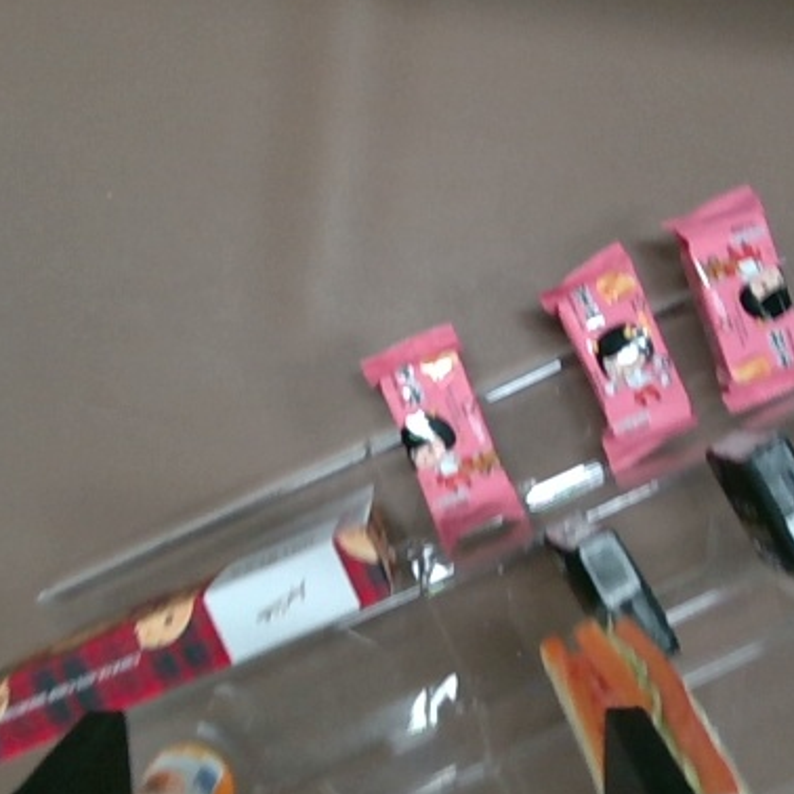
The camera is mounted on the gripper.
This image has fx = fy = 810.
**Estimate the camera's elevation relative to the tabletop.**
53.5 centimeters.

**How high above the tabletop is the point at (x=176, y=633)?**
11.1 centimeters.

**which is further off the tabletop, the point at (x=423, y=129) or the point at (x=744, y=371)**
The point at (x=744, y=371).

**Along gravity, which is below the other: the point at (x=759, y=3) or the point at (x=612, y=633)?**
The point at (x=759, y=3).

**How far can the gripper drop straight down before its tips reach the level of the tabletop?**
38.2 centimeters.

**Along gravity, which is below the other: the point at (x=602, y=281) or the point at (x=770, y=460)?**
The point at (x=602, y=281).

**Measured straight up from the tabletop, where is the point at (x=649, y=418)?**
6.7 centimeters.

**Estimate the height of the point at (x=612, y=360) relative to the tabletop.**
6.8 centimeters.

